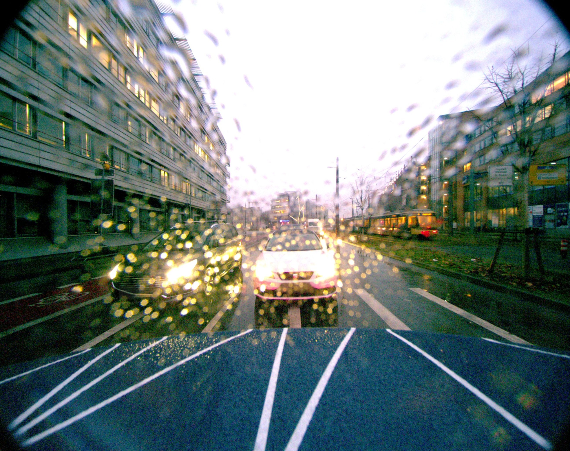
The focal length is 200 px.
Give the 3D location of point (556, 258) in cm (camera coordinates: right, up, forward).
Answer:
(1278, -147, 946)

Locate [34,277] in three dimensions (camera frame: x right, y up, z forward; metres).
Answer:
(-9.35, -1.83, 7.44)

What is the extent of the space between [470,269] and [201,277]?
8644 mm

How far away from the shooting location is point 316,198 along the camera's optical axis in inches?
2117

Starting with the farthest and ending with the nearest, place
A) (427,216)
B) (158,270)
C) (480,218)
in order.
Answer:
1. (480,218)
2. (427,216)
3. (158,270)

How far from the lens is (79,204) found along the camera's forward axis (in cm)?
1282

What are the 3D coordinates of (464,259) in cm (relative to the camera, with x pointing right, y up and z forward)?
(834, -150, 934)

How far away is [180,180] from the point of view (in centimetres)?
2422

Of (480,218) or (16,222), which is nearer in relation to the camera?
(16,222)

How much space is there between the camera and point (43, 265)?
9.07 meters

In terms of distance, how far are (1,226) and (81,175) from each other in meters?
3.97

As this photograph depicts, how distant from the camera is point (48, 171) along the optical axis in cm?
1006

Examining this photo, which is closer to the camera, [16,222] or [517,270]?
[517,270]

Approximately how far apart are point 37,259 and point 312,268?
13884 mm

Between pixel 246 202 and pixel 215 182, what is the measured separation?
9686 mm

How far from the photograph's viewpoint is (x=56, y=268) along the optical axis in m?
8.65

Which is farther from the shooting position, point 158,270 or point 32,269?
point 32,269

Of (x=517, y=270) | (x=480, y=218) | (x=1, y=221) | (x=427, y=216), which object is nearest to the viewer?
(x=517, y=270)

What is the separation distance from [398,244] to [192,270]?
16192 mm

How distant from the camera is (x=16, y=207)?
380 inches

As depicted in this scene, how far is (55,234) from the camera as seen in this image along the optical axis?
10825 millimetres

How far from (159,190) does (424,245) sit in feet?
79.5

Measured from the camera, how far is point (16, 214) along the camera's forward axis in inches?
378
